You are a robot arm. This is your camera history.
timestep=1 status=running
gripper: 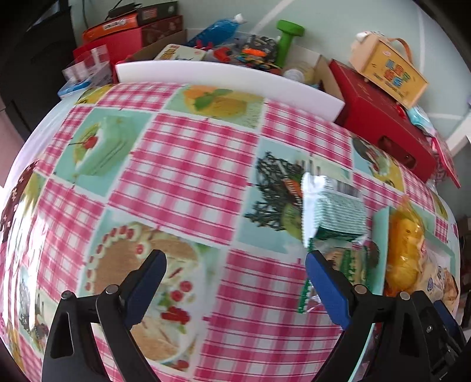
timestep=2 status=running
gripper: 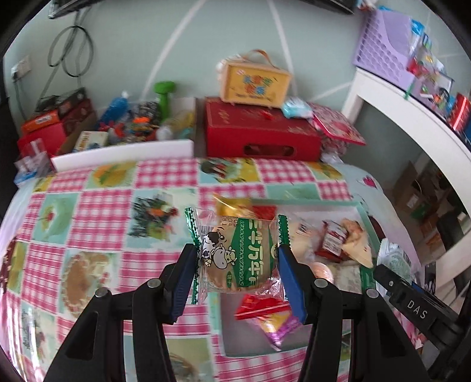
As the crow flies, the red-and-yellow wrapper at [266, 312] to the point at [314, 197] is ten inches.
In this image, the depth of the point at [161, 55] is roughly eighteen inches.
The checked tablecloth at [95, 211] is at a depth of ten inches.
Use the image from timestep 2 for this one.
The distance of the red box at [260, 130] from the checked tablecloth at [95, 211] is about sixteen inches.
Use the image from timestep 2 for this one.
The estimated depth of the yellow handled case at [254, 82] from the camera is twenty inches.
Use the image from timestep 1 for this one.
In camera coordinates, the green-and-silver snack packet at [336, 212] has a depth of six inches.
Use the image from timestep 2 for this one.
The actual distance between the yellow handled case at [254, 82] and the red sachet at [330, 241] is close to nineteen inches.
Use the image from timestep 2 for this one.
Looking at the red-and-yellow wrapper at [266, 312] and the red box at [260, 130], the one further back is the red box.
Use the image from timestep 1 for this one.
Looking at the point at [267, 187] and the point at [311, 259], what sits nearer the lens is the point at [311, 259].
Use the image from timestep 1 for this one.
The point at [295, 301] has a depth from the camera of five inches.
